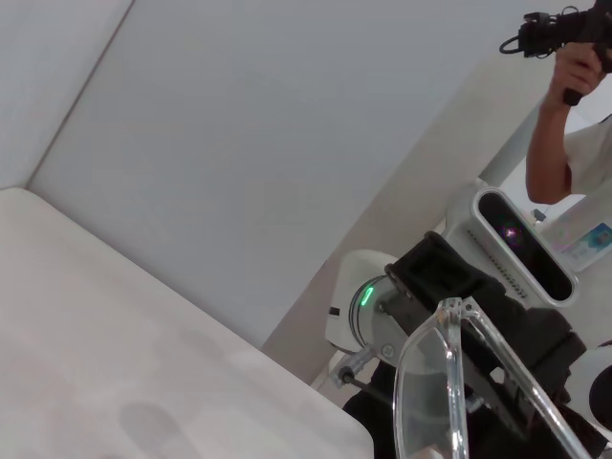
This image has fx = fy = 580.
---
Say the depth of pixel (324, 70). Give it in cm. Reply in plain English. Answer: It's 72.9 centimeters away.
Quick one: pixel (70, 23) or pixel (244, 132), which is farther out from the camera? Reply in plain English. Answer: Pixel (244, 132) is farther.
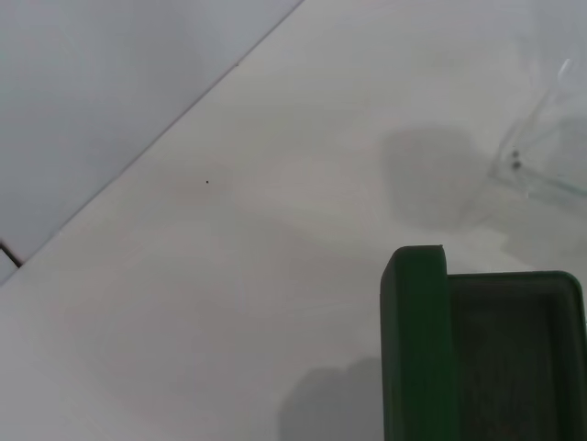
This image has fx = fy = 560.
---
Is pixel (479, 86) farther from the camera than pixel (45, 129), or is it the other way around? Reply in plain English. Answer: Pixel (479, 86).
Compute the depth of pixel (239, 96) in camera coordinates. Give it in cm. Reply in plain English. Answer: I'd say 49.2 centimeters.
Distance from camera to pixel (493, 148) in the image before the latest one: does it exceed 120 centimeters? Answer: Yes
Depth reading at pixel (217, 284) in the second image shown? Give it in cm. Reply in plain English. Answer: 37.6 centimeters or so.
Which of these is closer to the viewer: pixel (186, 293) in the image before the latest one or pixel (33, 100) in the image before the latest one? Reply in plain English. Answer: Pixel (33, 100) in the image before the latest one is closer to the camera.
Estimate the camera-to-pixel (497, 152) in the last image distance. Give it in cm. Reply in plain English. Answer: It's about 41.1 centimeters away.
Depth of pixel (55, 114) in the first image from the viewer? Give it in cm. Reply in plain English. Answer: It's 74.4 centimeters away.
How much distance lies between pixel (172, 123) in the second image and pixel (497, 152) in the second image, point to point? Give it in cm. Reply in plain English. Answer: It comes to 26.2 centimeters.
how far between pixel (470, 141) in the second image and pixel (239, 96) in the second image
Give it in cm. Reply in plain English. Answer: It comes to 19.9 centimeters.
